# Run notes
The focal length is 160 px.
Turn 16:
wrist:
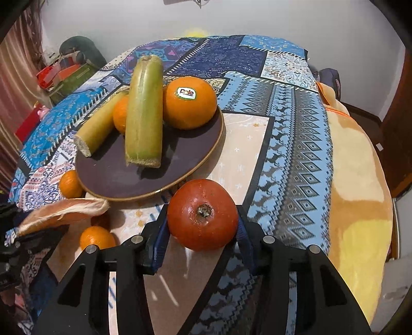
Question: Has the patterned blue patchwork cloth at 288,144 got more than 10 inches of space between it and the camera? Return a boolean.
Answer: false

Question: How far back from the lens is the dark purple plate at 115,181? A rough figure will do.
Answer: approximately 6 inches

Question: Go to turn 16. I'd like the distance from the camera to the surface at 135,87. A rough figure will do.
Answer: approximately 5 inches

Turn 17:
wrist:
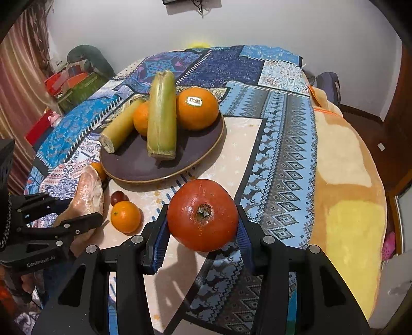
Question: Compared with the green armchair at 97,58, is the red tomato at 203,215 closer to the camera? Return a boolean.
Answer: true

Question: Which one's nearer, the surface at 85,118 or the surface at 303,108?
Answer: the surface at 303,108

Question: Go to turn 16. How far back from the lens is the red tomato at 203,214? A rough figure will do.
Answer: approximately 3 inches

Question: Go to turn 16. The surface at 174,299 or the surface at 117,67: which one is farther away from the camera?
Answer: the surface at 117,67

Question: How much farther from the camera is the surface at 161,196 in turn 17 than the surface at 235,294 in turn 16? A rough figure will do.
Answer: 3 inches

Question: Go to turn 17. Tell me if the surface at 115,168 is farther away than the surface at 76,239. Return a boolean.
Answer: true

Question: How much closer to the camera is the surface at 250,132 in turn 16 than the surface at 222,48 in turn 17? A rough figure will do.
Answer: 11 inches

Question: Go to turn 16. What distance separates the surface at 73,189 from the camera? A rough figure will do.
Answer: approximately 5 inches

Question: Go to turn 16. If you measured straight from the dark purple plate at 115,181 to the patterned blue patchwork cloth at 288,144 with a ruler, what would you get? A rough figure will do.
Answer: approximately 7 inches

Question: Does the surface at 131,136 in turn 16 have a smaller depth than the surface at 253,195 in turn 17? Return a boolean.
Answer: true

